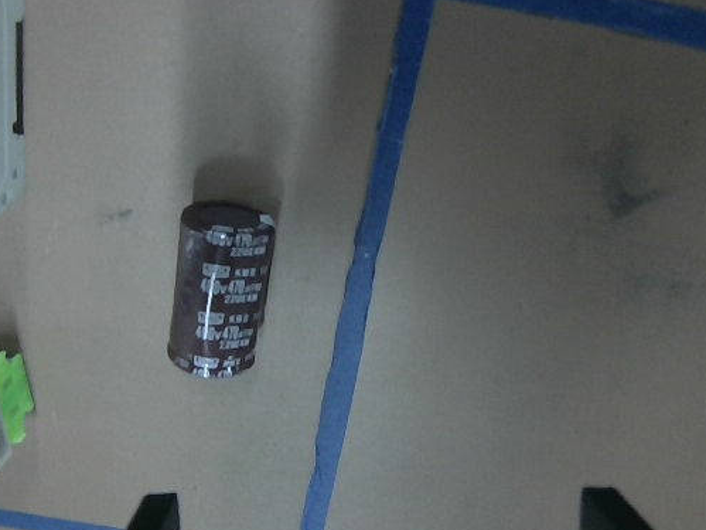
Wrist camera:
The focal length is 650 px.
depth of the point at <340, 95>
205 mm.

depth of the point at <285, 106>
207 mm.

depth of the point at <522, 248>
224 mm.

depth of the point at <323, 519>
272 mm.

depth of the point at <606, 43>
199 mm.

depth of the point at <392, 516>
271 mm.

